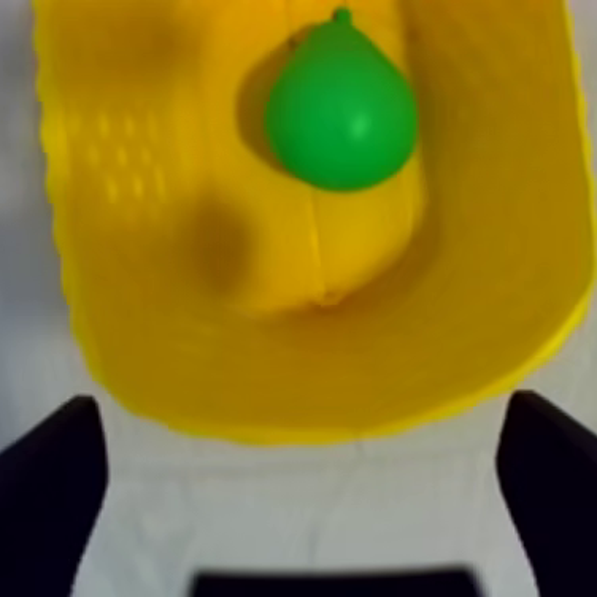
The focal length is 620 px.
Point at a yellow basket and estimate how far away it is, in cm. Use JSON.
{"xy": [159, 240], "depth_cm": 27.9}
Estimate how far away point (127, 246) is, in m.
0.246
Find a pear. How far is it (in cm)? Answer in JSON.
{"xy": [340, 116], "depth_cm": 23.0}
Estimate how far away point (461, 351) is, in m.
0.228
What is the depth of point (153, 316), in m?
0.249
